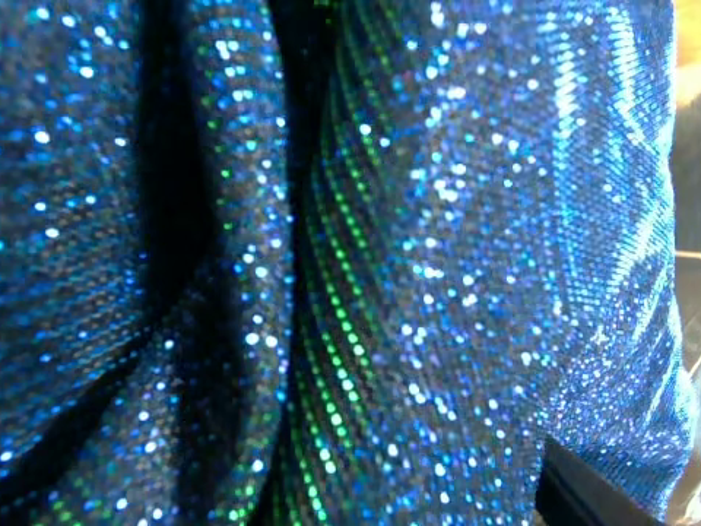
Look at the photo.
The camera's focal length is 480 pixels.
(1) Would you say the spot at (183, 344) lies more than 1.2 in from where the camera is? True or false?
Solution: true
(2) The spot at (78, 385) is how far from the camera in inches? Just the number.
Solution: 2.5
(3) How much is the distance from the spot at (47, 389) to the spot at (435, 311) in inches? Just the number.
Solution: 2.0
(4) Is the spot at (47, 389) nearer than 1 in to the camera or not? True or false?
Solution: false
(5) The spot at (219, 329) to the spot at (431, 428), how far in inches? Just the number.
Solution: 1.2
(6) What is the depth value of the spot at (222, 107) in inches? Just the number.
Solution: 2.4
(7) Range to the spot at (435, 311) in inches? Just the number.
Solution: 2.4
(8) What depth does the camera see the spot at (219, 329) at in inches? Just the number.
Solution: 2.5
